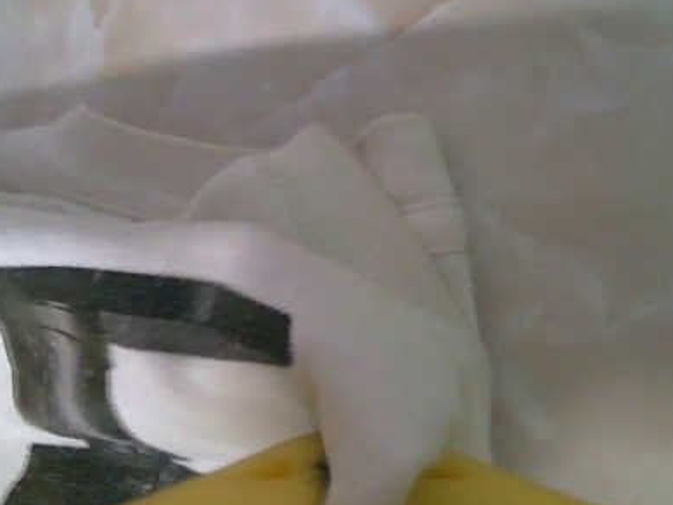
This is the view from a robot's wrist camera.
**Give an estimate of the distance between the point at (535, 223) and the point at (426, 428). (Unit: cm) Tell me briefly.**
6.5 centimetres

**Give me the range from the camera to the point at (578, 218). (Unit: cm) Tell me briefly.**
13.1 centimetres from the camera.

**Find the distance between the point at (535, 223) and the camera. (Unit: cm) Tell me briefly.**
13.5 centimetres or so.

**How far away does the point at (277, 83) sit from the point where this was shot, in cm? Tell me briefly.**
16.5 centimetres or so.

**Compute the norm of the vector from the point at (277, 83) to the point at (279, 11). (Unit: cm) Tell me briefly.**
Roughly 1.9 centimetres.

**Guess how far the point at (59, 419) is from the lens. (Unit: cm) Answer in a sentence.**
It's roughly 13.6 centimetres from the lens.

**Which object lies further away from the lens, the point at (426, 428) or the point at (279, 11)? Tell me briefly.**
The point at (279, 11), I'd say.

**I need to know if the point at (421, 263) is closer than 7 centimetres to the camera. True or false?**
false

